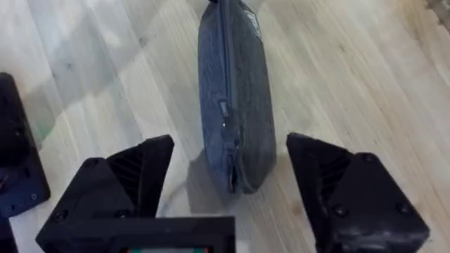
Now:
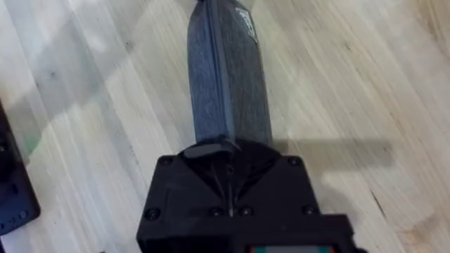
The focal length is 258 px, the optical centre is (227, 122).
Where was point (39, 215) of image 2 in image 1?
[49, 198]
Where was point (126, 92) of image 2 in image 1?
[138, 84]
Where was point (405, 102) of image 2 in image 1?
[393, 100]
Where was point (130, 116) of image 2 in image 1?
[141, 106]
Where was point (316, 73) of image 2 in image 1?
[314, 71]
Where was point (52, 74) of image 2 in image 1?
[68, 65]
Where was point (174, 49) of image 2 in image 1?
[184, 46]
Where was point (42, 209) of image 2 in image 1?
[52, 192]
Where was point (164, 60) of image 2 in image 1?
[174, 55]
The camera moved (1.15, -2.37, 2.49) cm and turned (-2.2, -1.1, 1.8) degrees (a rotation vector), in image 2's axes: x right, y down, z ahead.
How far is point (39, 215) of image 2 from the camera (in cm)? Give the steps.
Match in image 1: (49, 198)
Lens distortion: small
Corrected for the turn = (49, 198) rotated by (2.2, 1.1, -1.8) degrees = (60, 192)
Parallax in y = 192 − 215 = -23 px
Pixels from centre = 192 − 122 = 70 px
Depth = (focal length × move down − pixels from centre × move ahead) ÷ parallax = (258 × (-2.37) − 70 × 2.49) ÷ (-23) = (-611.46 − 174.3) ÷ (-23) = -785.76 ÷ (-23) = 34.2 cm
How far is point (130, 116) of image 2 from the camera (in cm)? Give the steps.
Match in image 1: (141, 106)
Lens distortion: small
Corrected for the turn = (141, 106) rotated by (2.2, 1.1, -1.8) degrees = (146, 99)
Parallax in y = 99 − 116 = -17 px
Pixels from centre = 99 − 122 = -23 px
Depth = (focal length × move down − pixels from centre × move ahead) ÷ parallax = (258 × (-2.37) − (-23) × 2.49) ÷ (-17) = (-611.46 − (-57.27)) ÷ (-17) = -554.19 ÷ (-17) = 32.6 cm
